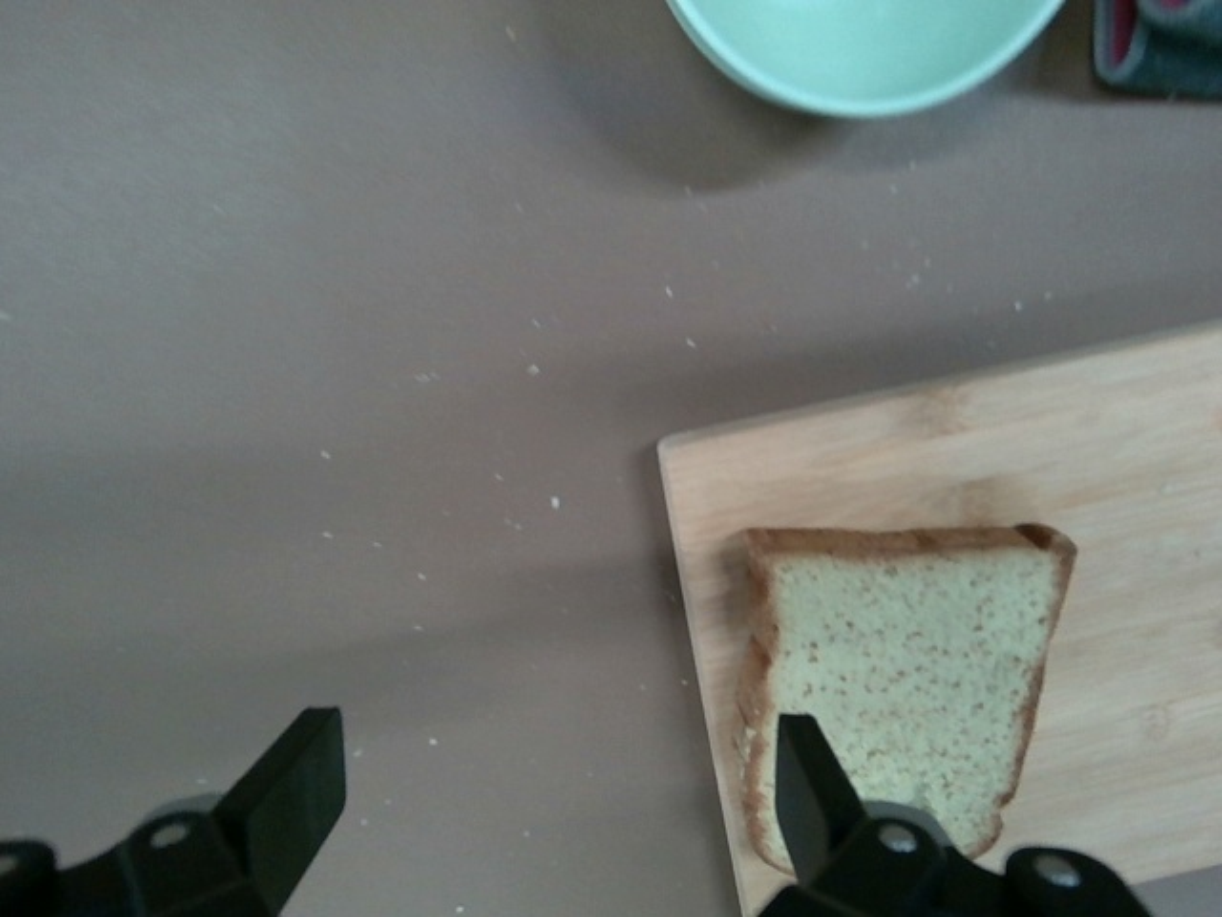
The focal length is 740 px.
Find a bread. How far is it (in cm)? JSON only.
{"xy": [905, 639], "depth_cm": 25.8}
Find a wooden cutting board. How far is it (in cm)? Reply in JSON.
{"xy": [1096, 444], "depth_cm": 26.3}
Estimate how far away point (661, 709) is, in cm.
29.4
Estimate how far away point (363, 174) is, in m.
0.234
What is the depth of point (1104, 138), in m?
0.249
